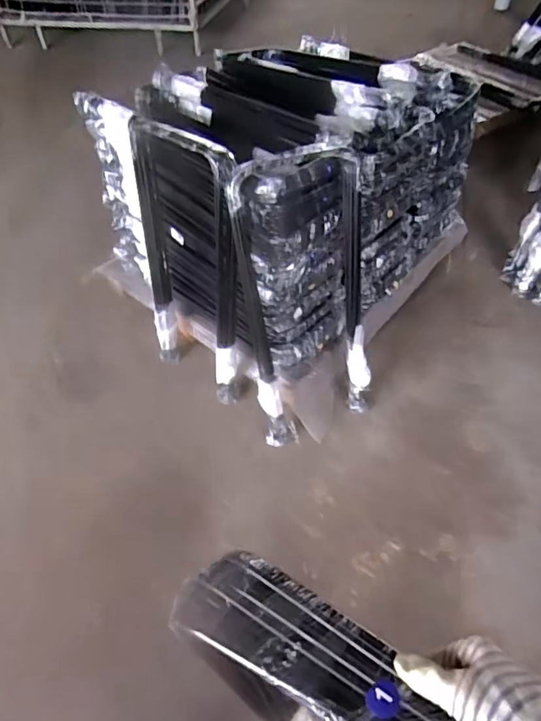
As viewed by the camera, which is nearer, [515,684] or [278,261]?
[515,684]

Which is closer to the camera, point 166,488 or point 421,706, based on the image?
point 421,706

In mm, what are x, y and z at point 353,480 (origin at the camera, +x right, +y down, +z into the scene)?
(262, 377, 1598)

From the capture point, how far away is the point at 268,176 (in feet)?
4.030

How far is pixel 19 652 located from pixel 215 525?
0.599m

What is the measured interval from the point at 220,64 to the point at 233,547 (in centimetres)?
173.3

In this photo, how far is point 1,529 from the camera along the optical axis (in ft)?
4.977

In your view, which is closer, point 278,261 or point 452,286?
point 278,261

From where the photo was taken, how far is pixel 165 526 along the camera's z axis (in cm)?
152.9

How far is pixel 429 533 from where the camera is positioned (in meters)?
1.481

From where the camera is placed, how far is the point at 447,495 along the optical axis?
1.541 metres

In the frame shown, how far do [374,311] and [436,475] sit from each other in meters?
0.655

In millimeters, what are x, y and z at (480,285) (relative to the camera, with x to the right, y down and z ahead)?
(922, -331, 2228)

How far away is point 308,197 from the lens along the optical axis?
52.56 inches

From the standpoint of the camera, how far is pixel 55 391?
177.6 centimetres

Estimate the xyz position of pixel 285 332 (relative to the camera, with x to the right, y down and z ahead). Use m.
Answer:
(0.047, -0.089, 1.621)

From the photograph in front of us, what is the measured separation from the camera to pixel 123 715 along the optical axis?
131.0cm

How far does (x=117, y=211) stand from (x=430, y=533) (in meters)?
1.507

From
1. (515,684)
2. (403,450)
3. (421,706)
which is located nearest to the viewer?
(515,684)

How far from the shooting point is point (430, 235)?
2.106 m

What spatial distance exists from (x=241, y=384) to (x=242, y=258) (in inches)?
23.34

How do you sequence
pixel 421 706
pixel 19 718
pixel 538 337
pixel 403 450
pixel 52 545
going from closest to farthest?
pixel 421 706 → pixel 19 718 → pixel 52 545 → pixel 403 450 → pixel 538 337

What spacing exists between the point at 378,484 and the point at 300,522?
275 millimetres
